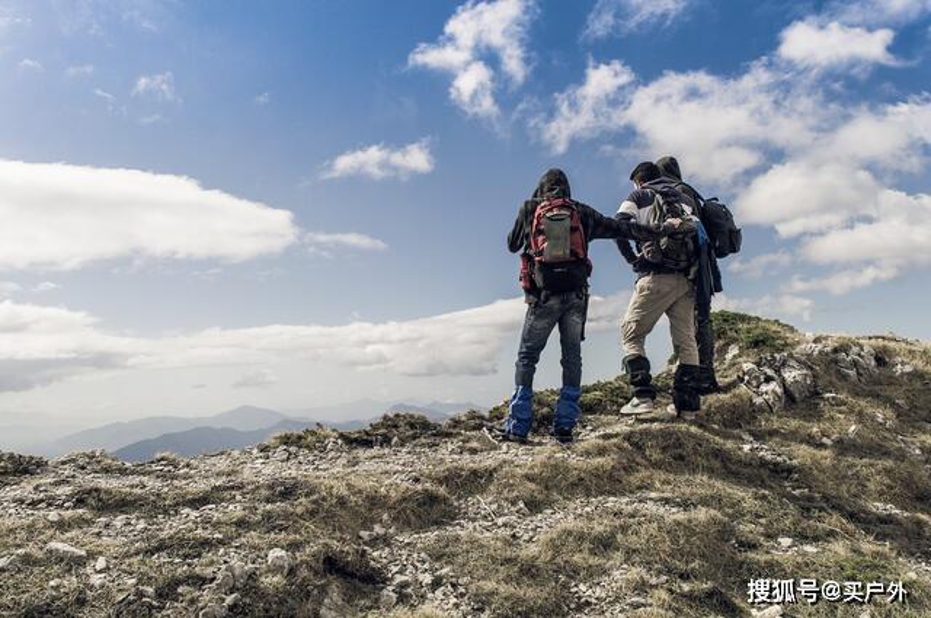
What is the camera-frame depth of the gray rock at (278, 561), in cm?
599.4
